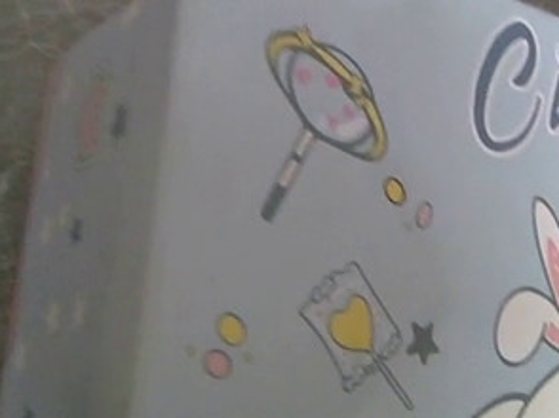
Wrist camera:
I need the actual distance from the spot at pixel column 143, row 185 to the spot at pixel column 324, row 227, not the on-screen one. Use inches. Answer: 1 in
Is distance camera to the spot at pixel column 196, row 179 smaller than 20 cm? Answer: yep
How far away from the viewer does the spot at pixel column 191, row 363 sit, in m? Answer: 0.09 m
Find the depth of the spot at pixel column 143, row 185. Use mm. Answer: 90 mm
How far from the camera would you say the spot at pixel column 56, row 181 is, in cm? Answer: 13 cm
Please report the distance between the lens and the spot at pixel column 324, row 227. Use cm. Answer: 10 cm
